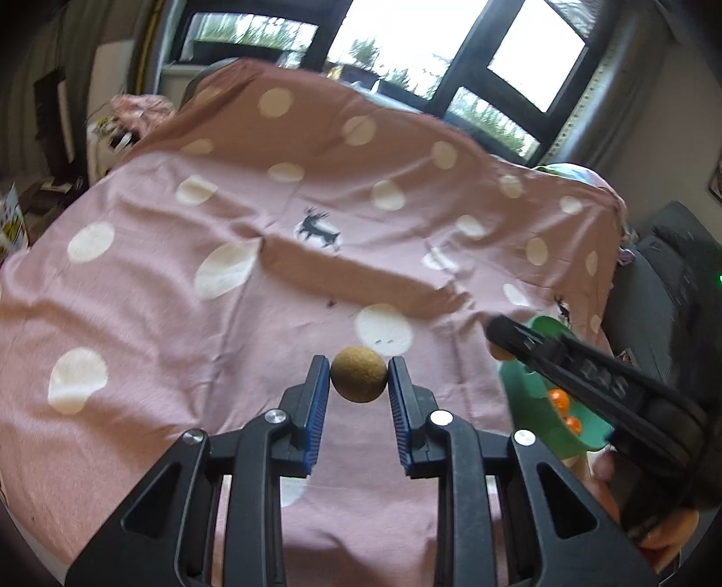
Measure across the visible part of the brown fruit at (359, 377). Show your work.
Real size ~ 2.6 cm
Endpoints: (359, 347), (359, 403)
Apparent size = 403 - 347 = 56 px
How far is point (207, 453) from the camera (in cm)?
6.2
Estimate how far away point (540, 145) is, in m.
1.12
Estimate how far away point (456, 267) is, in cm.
43.9
